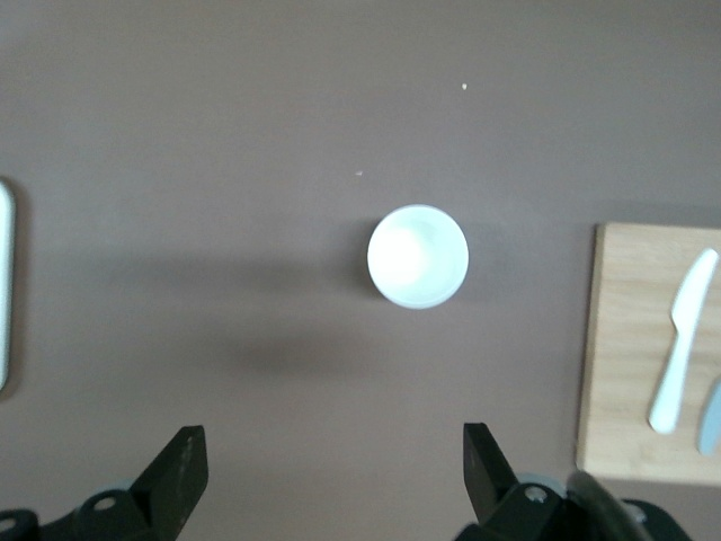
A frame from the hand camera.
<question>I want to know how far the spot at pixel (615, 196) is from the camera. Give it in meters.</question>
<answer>Roughly 0.41 m.</answer>
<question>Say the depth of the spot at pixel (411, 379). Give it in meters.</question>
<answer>Roughly 0.41 m.</answer>
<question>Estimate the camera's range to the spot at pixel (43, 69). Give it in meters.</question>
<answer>Roughly 0.40 m.</answer>
